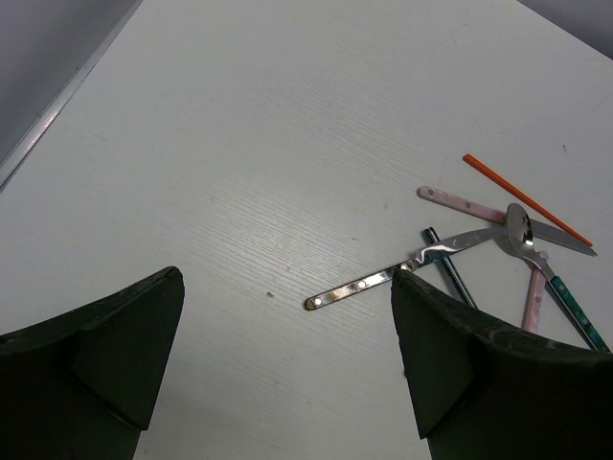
Camera-to-spoon at <522, 230> range? Answer in centimeters. Reply in plain English. The image puts the spoon at <522, 230> at a depth of 39.9 centimeters.
Say how far the spoon at <522, 230> is from the knife at <350, 289>. Answer in centimeters. Reply in plain English. The direct distance between the spoon at <522, 230> and the knife at <350, 289> works out to 20.1 centimeters.
Could you check if the surface at <278, 109> is closer to the camera than 66 centimeters? (yes/no) yes
Please tell me the depth of the surface at <385, 262> as seen from the camera. Answer in centimeters. Reply in plain English. The estimated depth of the surface at <385, 262> from the camera is 38.4 centimeters.
I need to know if the surface at <124, 75> is closer than 22 centimeters to the camera. (yes/no) no
Could you tell me how far apart the surface at <227, 225> and the surface at <124, 75> really are? Answer in centimeters. Reply in plain English. The surface at <124, 75> lies at a distance from the surface at <227, 225> of about 18.2 centimeters.
How much distance separates the camera from the surface at <563, 329>? Answer in centimeters. Reply in plain English. The surface at <563, 329> has a depth from the camera of 41.1 centimeters.
What's the straight distance from the surface at <278, 109> over to the surface at <385, 262>? Answer in centimeters. Reply in plain English. Measured point to point, the surface at <278, 109> and the surface at <385, 262> are 19.4 centimeters apart.
